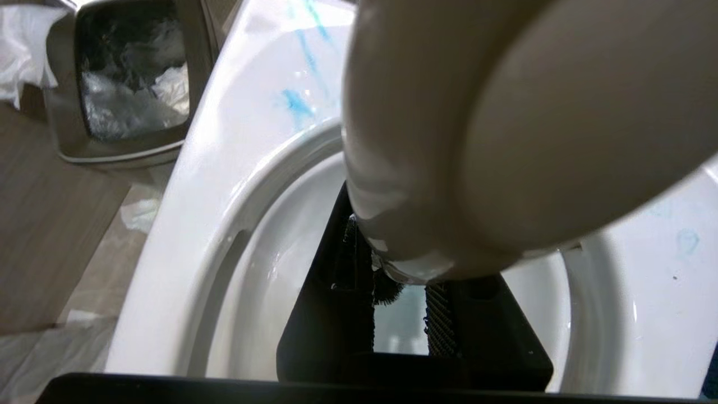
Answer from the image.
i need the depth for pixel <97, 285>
About 65.6cm
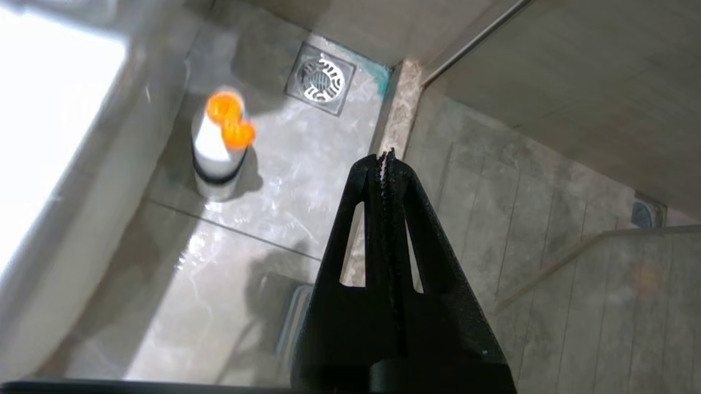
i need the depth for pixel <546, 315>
About 73.0cm
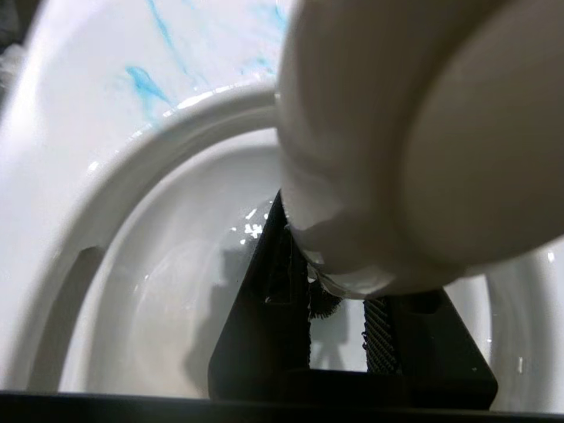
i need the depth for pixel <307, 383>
About 6.7cm
